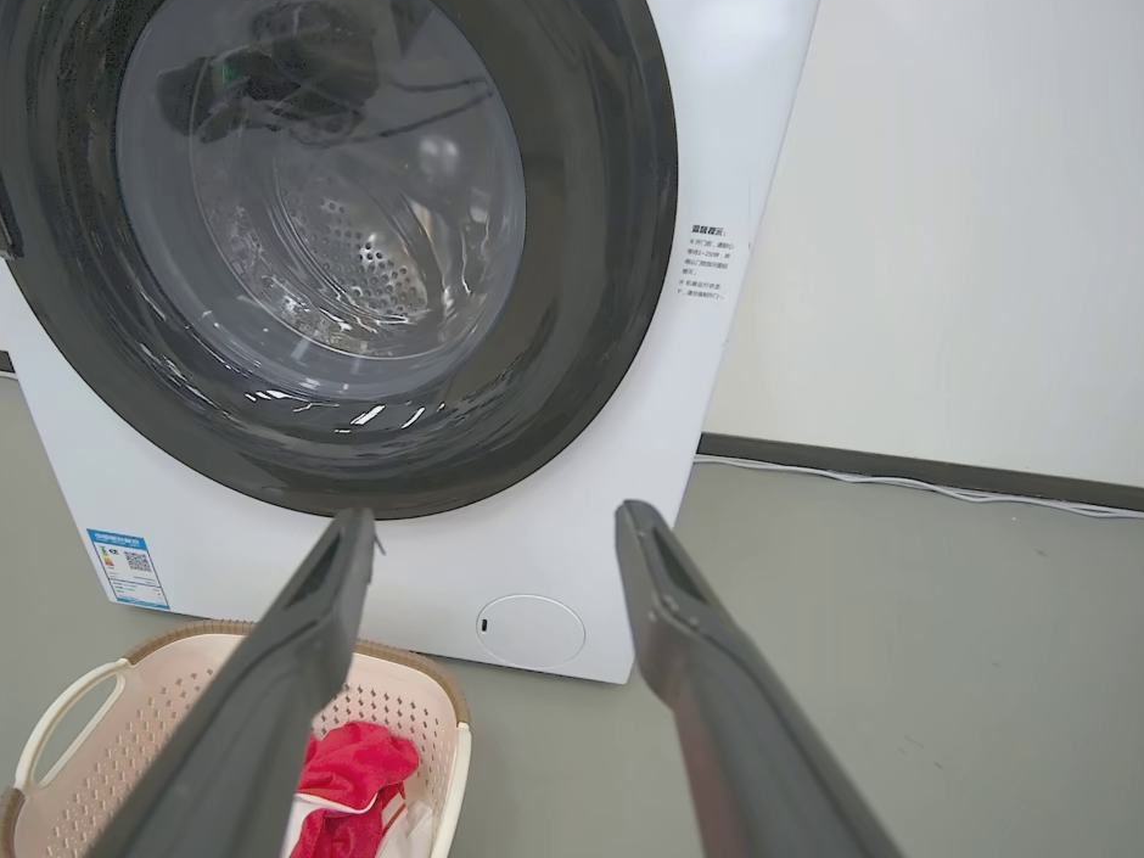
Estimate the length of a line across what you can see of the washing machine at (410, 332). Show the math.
Actual span ≈ 61.9 cm
Edge pixels: (3, 332), (728, 332)
Span in the image = 728 − 3 = 725 px
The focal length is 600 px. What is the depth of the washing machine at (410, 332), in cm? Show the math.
Depth = focal length × actual span ÷ span in the image = 600 × 61.9 ÷ 725 = 51.2 cm
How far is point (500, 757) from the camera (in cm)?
60.9
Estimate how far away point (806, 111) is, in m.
0.871
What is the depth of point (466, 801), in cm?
56.7
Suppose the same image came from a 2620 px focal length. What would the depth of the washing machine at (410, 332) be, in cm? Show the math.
Depth = focal length × actual span ÷ span in the image = 2620 × 61.9 ÷ 725 = 223.7 cm
